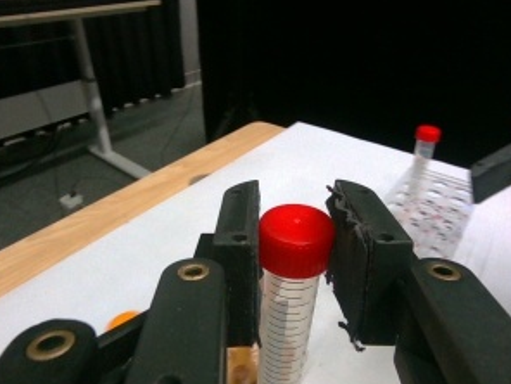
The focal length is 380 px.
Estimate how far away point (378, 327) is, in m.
0.081
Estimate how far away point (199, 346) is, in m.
0.052
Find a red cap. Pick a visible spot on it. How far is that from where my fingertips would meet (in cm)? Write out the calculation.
Where the fingertips would meet: at (292, 226), depth ~ 11.4 cm
Red cap: at (294, 225), depth ~ 9.5 cm
Ahead = object depth - fingertip depth = 9.5 - 11.4 = -1.9 cm
Right of the fingertips ~ -0.1 cm
Down from the fingertips ~ -0.1 cm
Straight-line distance = sqrt(ahead**2 + right**2 + down**2) = sqrt((-1.9)**2 + (-0.1)**2 + (-0.1)**2) = 1.9 cm
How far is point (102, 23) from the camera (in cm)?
205.5
